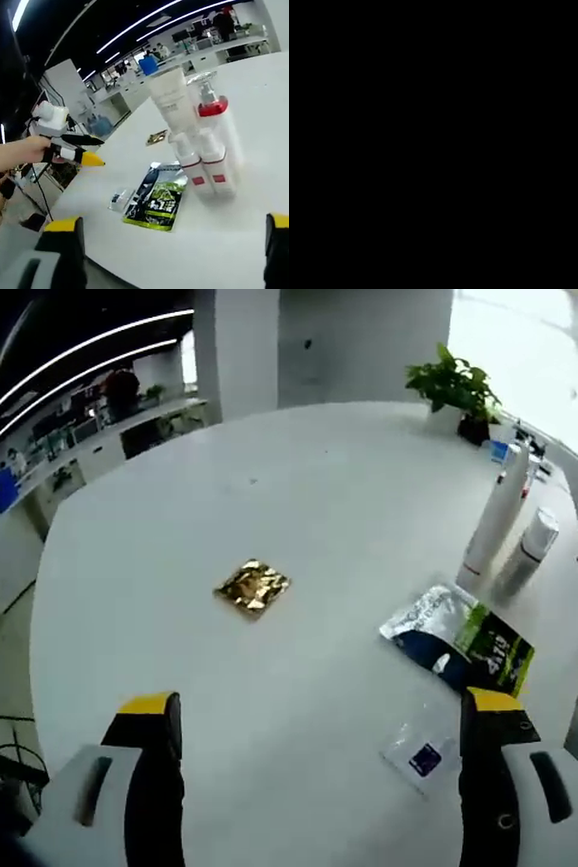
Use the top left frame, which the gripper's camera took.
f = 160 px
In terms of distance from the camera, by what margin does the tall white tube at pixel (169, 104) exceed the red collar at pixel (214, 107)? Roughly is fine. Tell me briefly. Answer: Approximately 0.03 m.
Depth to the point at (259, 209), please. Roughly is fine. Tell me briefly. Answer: It's 0.16 m away.
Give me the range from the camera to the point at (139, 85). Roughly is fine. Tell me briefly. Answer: Approximately 2.77 m.
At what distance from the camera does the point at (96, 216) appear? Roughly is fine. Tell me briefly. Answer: The camera is 0.35 m from the point at (96, 216).
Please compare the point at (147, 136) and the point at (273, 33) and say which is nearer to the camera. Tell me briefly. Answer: the point at (147, 136)
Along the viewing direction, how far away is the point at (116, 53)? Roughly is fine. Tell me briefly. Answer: Close to 4.92 m.
